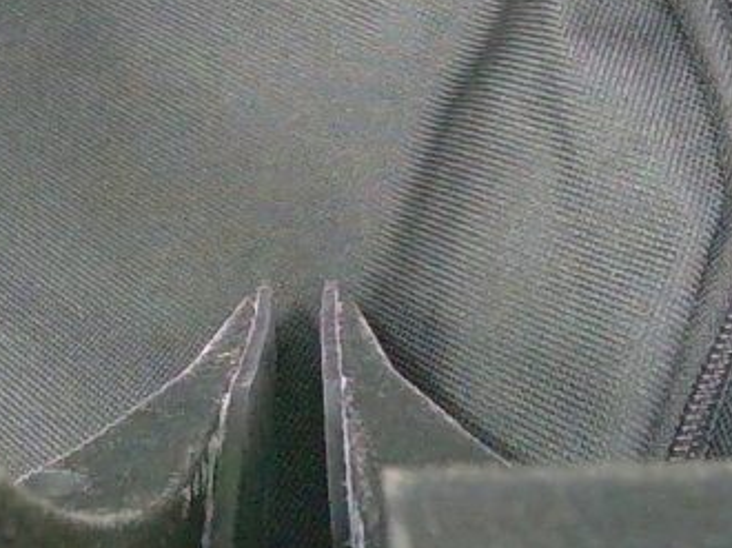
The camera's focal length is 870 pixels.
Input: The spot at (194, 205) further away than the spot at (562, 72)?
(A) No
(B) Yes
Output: B
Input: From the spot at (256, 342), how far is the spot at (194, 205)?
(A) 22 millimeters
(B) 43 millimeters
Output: B
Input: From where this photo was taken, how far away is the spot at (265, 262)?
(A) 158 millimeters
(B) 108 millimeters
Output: A
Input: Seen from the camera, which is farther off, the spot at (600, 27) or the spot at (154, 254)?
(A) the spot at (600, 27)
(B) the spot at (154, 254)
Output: B
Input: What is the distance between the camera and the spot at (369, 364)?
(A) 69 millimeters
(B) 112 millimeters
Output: B
